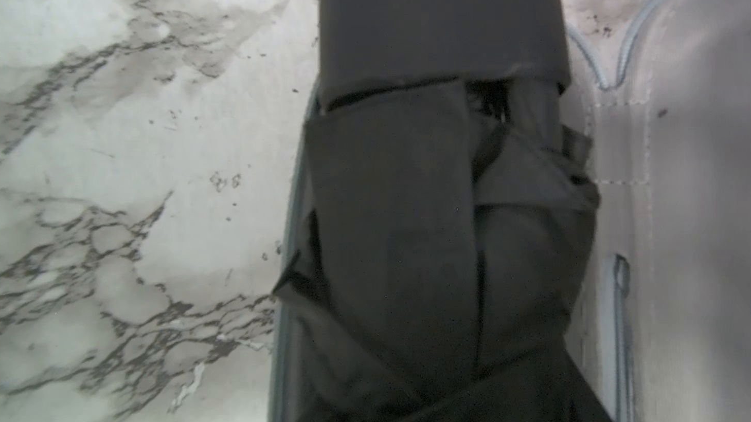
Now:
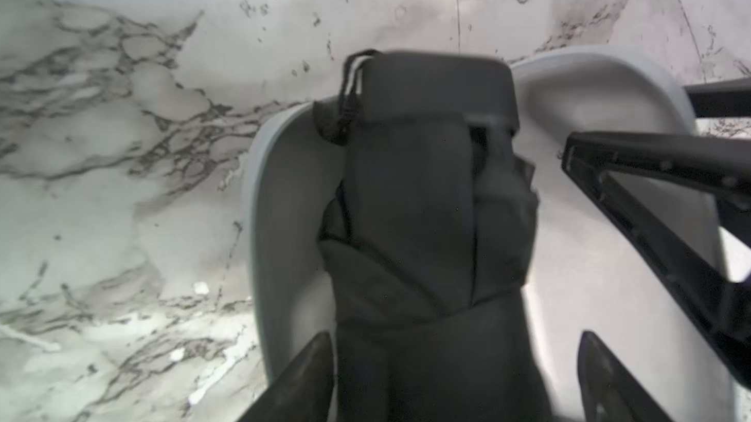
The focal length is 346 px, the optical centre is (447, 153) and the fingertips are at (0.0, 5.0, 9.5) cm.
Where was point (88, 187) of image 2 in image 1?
[41, 404]
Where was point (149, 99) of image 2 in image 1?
[110, 299]
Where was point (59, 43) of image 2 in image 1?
[37, 241]
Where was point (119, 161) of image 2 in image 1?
[73, 373]
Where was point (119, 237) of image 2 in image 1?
out of view
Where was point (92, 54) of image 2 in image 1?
[63, 250]
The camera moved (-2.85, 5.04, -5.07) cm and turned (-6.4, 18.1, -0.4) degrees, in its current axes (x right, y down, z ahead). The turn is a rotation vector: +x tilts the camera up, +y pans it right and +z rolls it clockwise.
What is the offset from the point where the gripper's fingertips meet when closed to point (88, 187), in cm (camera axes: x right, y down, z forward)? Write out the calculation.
Match in image 1: (41, 404)
Lens distortion: small
With the camera's turn undone = (41, 404) rotated by (6.4, -18.1, 0.4) degrees = (-311, 480)
Disparity in x = -311 - 88 = -399 px
Pixels from centre = -311 - 447 = -758 px
Depth = (focal length × move right - pixels from centre × move ahead) / disparity = (346 × (-2.85) - (-758) × (-5.07)) / (-399) = (-986.1 - 3843.06) / (-399) = -4829.16 / (-399) = 12.1 cm
Right of the camera = (x - centre x) × depth / focal length = (88 - 447) × 12.1 / 346 = -12.6 cm
Down from the camera = (y - centre y) × depth / focal length = (187 - 153) × 12.1 / 346 = 1.2 cm
Offset = (right, down, depth) - fingertips = (-12.6, 1.2, 12.1) - (0.0, 5.0, 9.5) = (-12.6, -3.8, 2.6) cm
Would the fingertips close on that exact spot? no
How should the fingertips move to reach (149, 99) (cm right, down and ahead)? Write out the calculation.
Match in image 1: (110, 299)
Lens distortion: small
With the camera's turn undone = (110, 299) rotated by (6.4, -18.1, 0.4) degrees = (-180, 313)
Disparity in x = -180 - 149 = -329 px
Pixels from centre = -180 - 447 = -627 px
Depth = (focal length × move right - pixels from centre × move ahead) / disparity = (346 × (-2.85) - (-627) × (-5.07)) / (-329) = (-986.1 - 3178.89) / (-329) = -4164.99 / (-329) = 12.7 cm
Right of the camera = (x - centre x) × depth / focal length = (149 - 447) × 12.7 / 346 = -10.9 cm
Down from the camera = (y - centre y) × depth / focal length = (99 - 153) × 12.7 / 346 = -2.0 cm
Offset = (right, down, depth) - fingertips = (-10.9, -2.0, 12.7) - (0.0, 5.0, 9.5) = (-10.9, -7.0, 3.2) cm
Would the fingertips close on that exact spot? no
